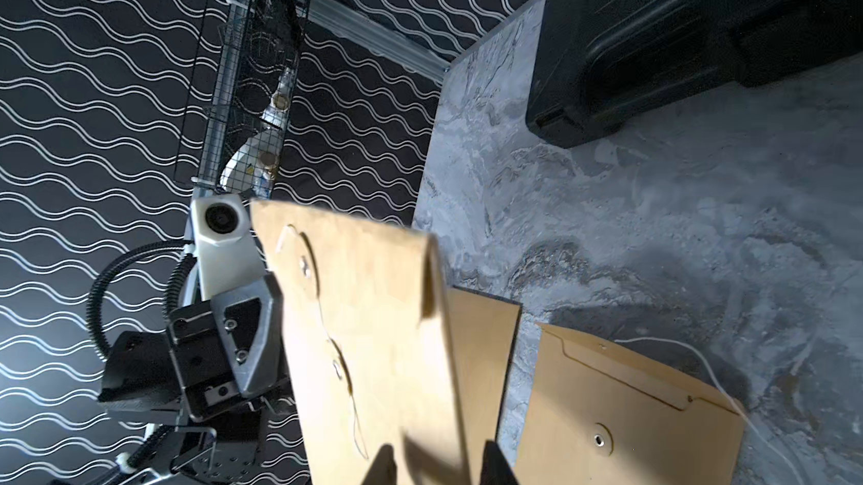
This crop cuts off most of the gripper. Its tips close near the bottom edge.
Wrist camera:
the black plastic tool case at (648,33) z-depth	0.25 meters
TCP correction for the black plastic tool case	Right by 0.15 meters; up by 0.12 meters
